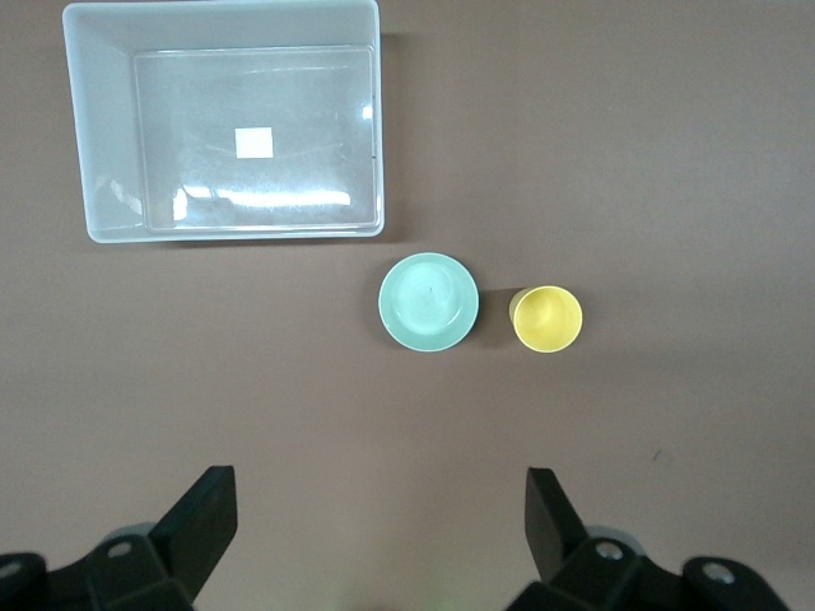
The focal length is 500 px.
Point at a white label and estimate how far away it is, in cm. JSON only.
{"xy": [252, 140], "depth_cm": 60.8}
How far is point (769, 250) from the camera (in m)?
0.62
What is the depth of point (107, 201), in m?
0.55
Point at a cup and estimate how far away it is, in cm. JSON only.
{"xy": [544, 312], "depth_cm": 60.6}
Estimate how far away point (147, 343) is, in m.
0.64
